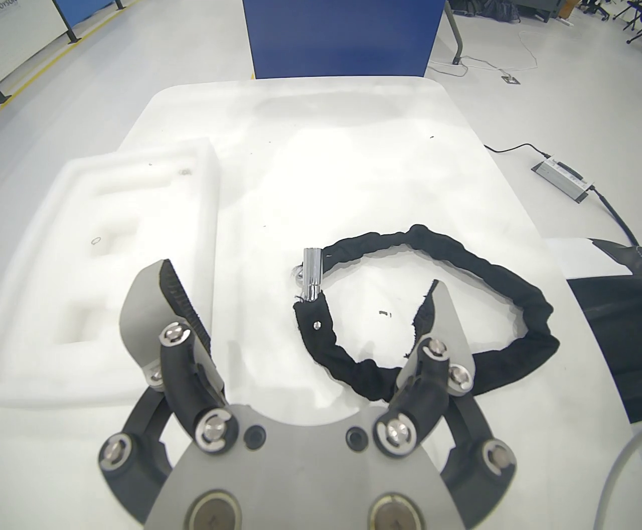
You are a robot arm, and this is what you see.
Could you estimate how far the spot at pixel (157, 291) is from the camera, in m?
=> 0.090
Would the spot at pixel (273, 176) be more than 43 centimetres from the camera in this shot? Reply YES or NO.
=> NO.
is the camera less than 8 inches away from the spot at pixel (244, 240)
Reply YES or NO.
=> NO.
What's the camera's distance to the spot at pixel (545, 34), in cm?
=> 235.5
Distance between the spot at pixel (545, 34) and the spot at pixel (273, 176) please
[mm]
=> 4355
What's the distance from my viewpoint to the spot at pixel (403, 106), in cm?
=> 43.0
